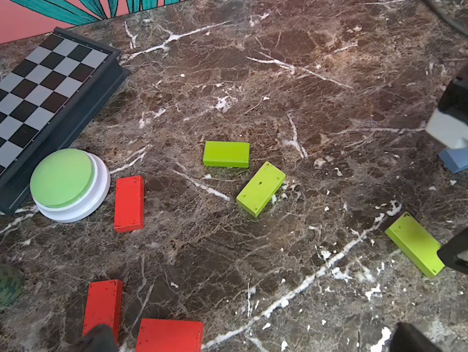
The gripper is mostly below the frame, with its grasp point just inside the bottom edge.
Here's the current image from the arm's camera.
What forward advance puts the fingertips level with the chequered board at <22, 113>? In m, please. 0.304 m
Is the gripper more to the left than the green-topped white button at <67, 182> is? No
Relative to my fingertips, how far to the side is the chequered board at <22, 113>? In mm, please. Left by 298 mm
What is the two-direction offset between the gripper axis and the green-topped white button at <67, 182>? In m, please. Left by 0.212 m and down by 0.067 m
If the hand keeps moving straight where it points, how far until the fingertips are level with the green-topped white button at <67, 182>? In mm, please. 230 mm
